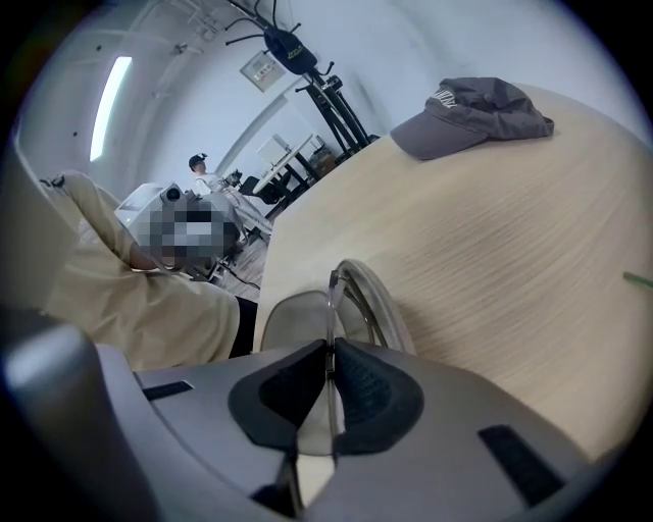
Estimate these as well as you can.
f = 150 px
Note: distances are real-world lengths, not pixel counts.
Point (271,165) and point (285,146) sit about 0.30 m from each other.
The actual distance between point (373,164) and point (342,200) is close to 0.11 m.
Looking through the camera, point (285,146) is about 1.58 m away.
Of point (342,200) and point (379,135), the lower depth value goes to point (342,200).
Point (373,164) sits 0.31 m from the camera.
